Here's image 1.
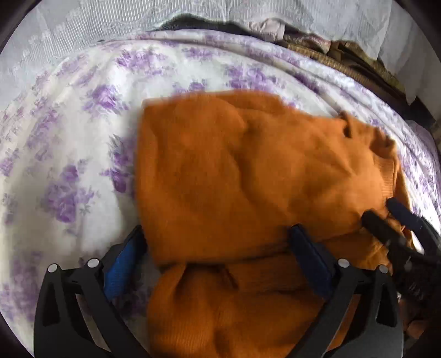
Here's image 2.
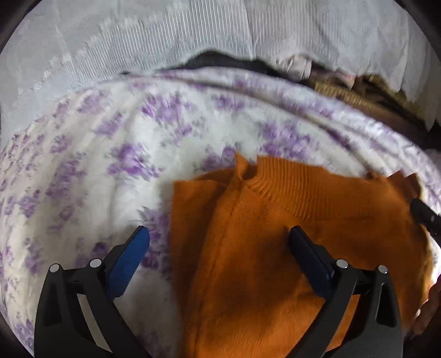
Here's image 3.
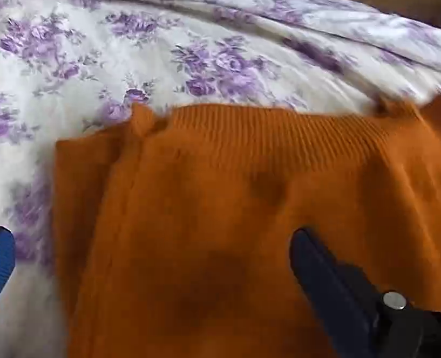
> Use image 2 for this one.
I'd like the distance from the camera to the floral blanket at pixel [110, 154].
About 14.9 centimeters.
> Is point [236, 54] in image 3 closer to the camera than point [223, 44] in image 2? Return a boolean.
True
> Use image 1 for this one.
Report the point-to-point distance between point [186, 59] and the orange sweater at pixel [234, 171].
About 18.5 centimeters.
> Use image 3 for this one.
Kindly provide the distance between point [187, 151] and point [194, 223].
About 4.1 centimeters.
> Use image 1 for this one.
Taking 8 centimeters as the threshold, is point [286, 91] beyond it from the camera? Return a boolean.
True
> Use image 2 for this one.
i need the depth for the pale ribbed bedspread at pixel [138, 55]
About 29.3 centimeters.
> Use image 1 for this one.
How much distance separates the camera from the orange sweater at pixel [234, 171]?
About 10.5 centimeters.
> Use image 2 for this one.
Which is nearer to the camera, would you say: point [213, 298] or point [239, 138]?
Point [213, 298].
